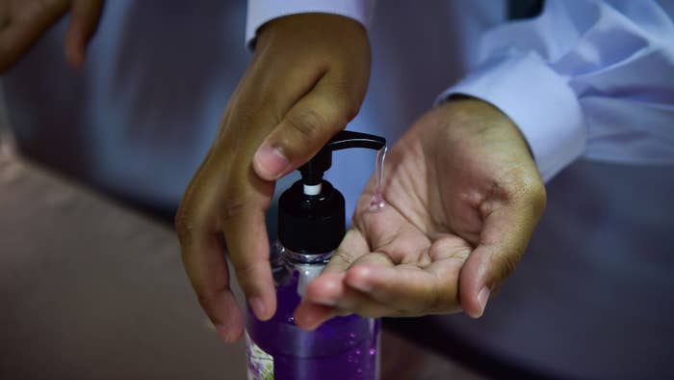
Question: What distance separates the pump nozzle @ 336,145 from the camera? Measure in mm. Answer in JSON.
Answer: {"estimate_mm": 429}

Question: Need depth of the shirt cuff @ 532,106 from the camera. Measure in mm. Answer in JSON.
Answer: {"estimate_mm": 536}

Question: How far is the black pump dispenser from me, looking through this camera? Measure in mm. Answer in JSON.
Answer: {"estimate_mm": 438}

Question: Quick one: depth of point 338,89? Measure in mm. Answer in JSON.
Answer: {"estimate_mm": 463}

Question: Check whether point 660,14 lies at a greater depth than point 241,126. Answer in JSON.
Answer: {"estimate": true}

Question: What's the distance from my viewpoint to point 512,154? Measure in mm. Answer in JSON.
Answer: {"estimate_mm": 493}

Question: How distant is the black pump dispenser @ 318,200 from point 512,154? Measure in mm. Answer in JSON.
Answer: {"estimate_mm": 114}

